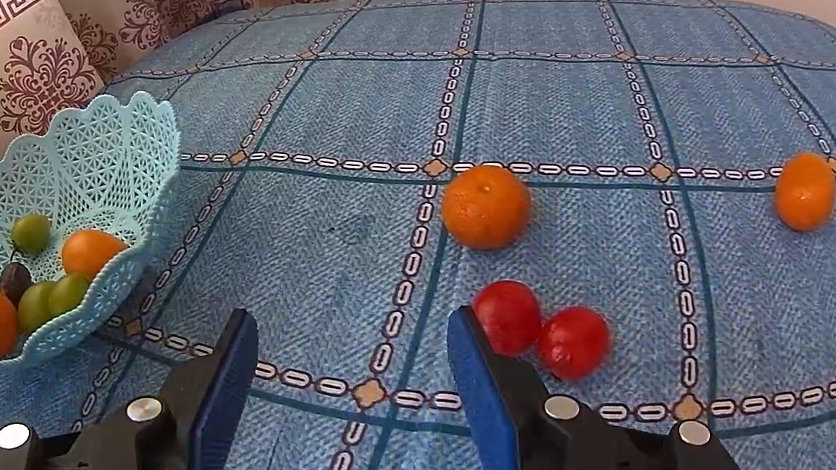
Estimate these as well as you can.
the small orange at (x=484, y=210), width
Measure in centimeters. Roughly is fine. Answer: around 4 cm
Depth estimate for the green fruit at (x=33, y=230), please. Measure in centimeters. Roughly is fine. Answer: around 26 cm
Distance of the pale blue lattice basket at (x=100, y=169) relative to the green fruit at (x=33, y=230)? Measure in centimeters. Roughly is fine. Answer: around 7 cm
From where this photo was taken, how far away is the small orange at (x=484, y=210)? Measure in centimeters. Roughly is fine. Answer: around 19 cm
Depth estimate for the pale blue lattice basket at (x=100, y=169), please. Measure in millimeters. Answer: around 304 mm
